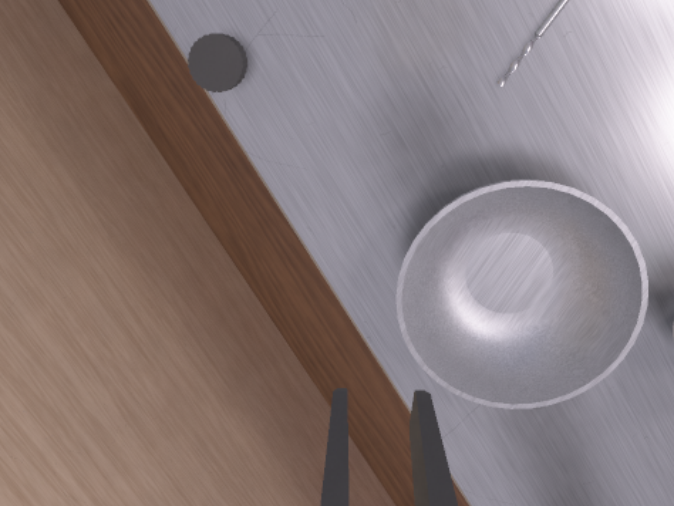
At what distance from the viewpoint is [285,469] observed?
1.028 m

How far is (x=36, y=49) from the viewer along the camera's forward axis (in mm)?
996

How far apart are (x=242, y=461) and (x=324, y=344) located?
1.224ft

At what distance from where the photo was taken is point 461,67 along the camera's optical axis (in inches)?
15.05

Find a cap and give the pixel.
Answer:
(218, 63)

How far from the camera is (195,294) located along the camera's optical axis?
1.053 meters

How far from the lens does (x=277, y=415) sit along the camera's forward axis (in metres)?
1.097

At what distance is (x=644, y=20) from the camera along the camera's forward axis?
367 mm

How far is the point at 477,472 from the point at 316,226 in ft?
0.627

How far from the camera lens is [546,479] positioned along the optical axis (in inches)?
17.77

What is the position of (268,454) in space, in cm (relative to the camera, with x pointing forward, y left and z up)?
(100.6, 9.9, -28.9)

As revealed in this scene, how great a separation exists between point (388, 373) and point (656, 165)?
192mm

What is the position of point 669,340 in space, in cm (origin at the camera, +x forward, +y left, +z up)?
(41.5, -19.2, -5.1)

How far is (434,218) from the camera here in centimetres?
36.0

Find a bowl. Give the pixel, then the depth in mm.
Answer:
(522, 294), 412 mm
